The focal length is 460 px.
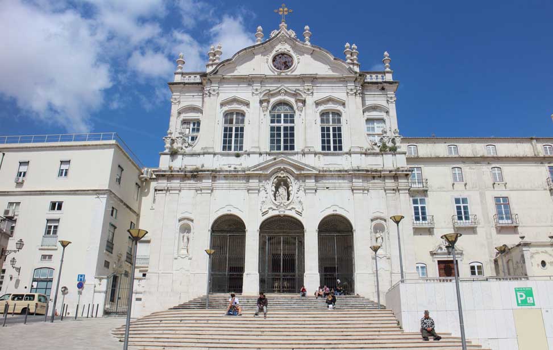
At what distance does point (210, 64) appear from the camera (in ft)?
98.8

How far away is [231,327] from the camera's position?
1762 cm

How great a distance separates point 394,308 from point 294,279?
7012mm

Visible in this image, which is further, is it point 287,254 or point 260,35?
point 260,35

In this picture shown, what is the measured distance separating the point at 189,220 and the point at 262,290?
5723 millimetres

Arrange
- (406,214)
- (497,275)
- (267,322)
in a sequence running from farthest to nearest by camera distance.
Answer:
(497,275)
(406,214)
(267,322)

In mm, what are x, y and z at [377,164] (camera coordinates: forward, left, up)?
(27031, -5872, 630)

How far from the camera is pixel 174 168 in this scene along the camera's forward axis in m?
27.1

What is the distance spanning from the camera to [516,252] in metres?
27.2

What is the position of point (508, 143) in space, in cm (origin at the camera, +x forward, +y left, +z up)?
(3459, -1732, 233)

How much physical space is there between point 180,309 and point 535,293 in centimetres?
1521

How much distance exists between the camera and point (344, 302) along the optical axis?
22406 mm

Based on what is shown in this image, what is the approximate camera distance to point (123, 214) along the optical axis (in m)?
32.8

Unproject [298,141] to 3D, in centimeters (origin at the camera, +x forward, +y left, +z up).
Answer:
(2781, -130, 198)

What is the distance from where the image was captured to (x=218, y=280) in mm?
25297

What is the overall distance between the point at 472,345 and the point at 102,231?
22.1 meters

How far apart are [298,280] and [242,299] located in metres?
3.57

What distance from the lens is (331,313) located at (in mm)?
19266

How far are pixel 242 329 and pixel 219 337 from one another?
39.7 inches

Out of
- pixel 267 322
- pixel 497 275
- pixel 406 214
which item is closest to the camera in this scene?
pixel 267 322

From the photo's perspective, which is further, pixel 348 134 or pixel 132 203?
pixel 132 203

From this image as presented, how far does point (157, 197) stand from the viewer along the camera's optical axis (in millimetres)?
26703

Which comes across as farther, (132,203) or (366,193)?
(132,203)
